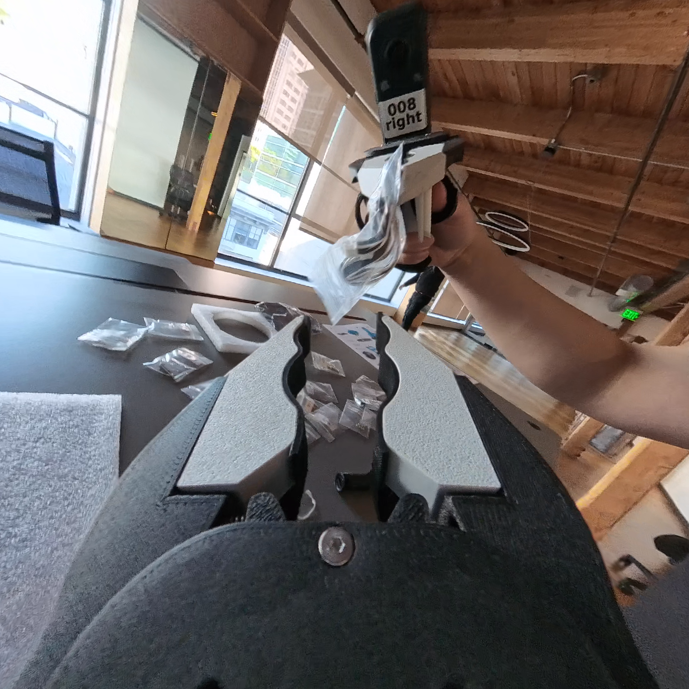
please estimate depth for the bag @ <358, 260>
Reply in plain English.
The camera is 13.9cm from the bag @ <358, 260>.
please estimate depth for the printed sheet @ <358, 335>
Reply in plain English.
The camera is 72.6cm from the printed sheet @ <358, 335>.
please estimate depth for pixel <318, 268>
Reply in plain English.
The camera is 15.2cm from pixel <318, 268>.
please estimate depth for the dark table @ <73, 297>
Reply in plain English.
The camera is 34.3cm from the dark table @ <73, 297>.
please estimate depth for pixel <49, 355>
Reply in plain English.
The camera is 25.3cm from pixel <49, 355>.
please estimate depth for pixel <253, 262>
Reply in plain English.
The camera is 409.6cm from pixel <253, 262>.
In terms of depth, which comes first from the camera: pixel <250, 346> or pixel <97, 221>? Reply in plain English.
Pixel <250, 346>, by the look of it.
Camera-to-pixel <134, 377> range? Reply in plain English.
The camera is 27.6cm from pixel <134, 377>.
